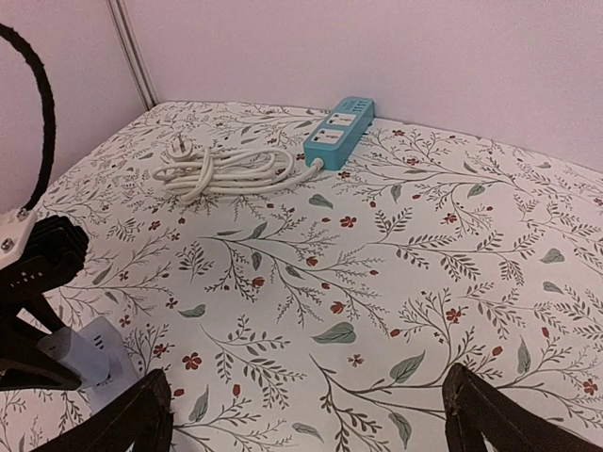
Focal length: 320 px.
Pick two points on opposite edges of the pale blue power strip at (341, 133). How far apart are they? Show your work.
Real size ~ 5.5 cm
Edges: (322, 121), (356, 143)
Size in pixels = sqrt((356 - 322)**2 + (143 - 121)**2) = 40 px
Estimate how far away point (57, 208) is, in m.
0.460
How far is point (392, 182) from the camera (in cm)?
36.3
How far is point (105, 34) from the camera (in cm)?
56.9
